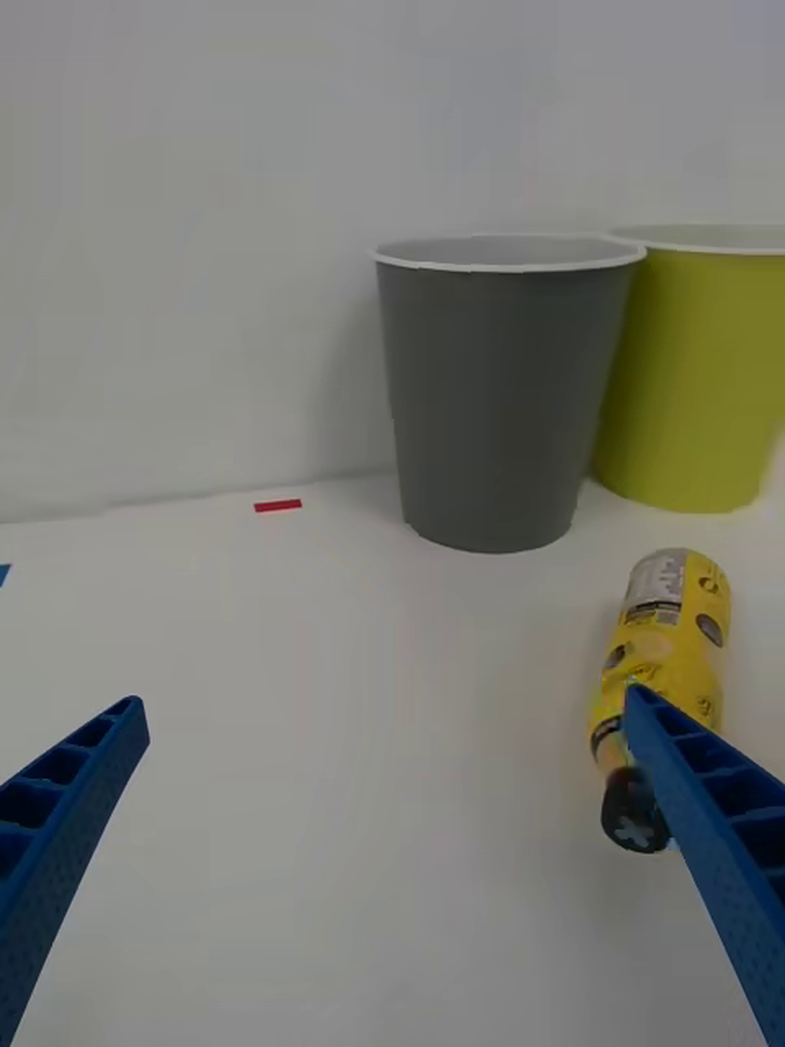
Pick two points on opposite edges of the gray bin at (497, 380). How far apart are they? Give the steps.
Real size ≈ 28.1 cm
Edges: (508, 236), (508, 552)
Apparent size = 552 - 236 = 316 px
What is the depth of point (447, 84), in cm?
51.8
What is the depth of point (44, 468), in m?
0.579
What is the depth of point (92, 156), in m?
0.477
